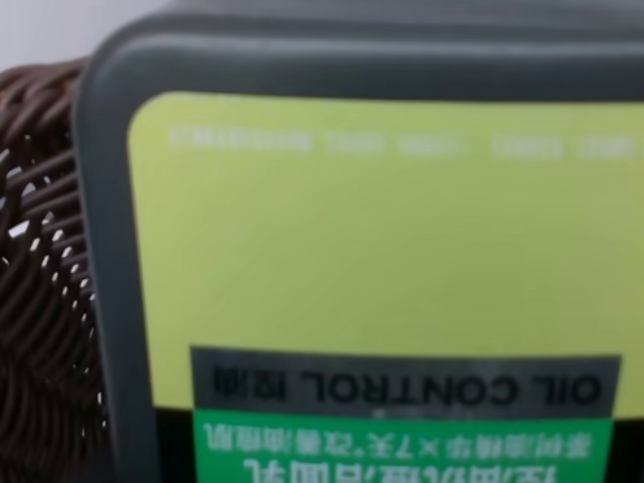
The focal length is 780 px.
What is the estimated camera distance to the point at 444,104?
0.234 ft

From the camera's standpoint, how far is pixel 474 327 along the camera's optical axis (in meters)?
0.08

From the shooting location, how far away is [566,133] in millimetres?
72

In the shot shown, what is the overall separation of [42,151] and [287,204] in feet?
0.39

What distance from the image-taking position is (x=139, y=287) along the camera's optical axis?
0.08m

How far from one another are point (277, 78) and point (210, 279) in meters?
0.02

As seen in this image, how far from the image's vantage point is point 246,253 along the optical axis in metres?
0.08

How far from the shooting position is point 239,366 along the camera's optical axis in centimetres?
8.3

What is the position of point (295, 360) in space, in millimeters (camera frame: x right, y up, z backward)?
(-3, -12, -82)

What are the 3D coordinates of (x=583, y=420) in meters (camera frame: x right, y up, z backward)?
(0.028, -0.019, -0.084)

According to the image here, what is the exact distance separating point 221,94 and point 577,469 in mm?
55

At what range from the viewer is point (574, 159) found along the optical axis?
7.3 centimetres

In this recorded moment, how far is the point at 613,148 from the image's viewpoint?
7.2 centimetres

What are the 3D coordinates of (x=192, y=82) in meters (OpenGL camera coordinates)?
(-0.012, 0.014, -0.072)

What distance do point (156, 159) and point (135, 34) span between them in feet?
0.04

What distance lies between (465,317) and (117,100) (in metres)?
0.04

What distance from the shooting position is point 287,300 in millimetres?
80
